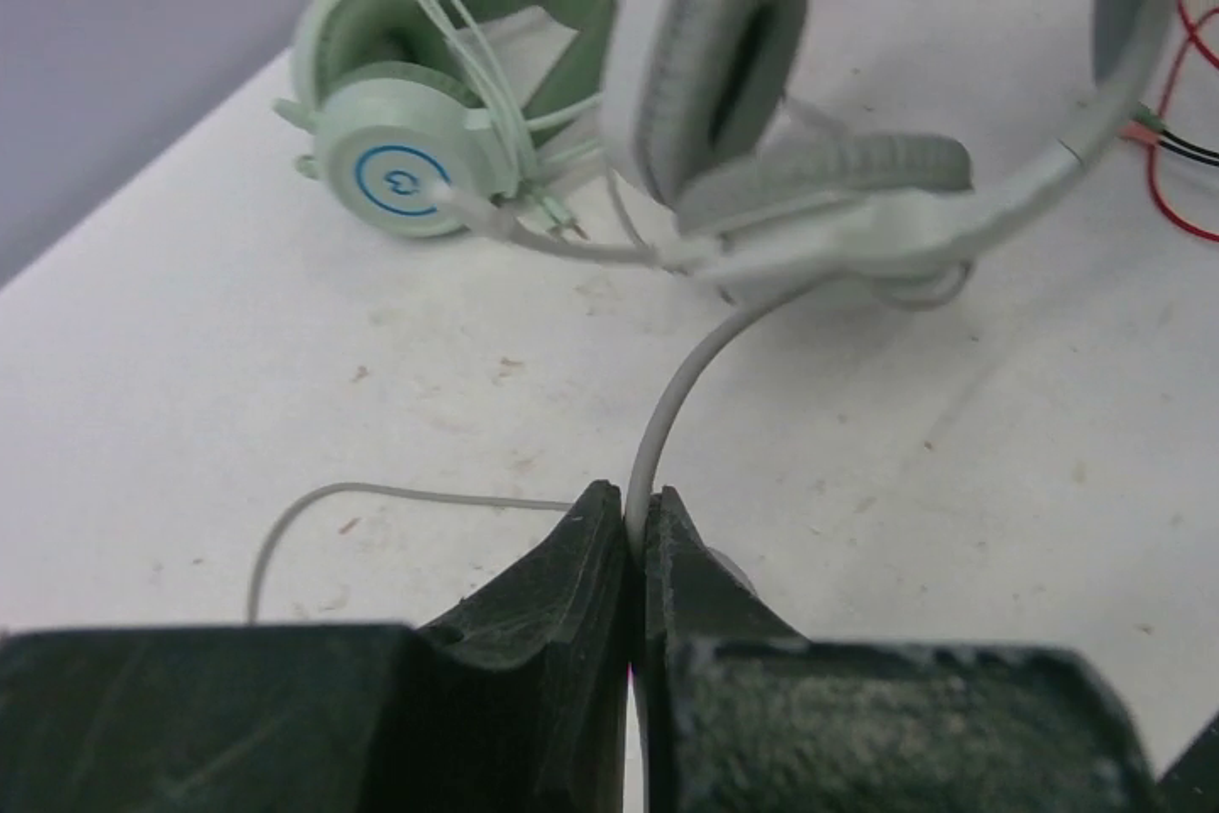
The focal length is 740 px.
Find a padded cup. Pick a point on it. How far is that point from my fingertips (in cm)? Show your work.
Where the fingertips would meet: at (637, 498), depth ≈ 14.9 cm
Padded cup: at (874, 161), depth ≈ 24.4 cm
Forward = object depth - fingertip depth = 24.4 - 14.9 = 9.5 cm
Right of the fingertips ≈ 7.6 cm
Down from the fingertips ≈ -10.2 cm
Straight-line distance = sqrt(forward^2 + right^2 + down^2) = sqrt(9.5^2 + 7.6^2 + (-10.2)^2) = 15.9 cm
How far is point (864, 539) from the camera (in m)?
0.346
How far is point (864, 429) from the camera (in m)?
0.363
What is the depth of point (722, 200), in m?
0.267
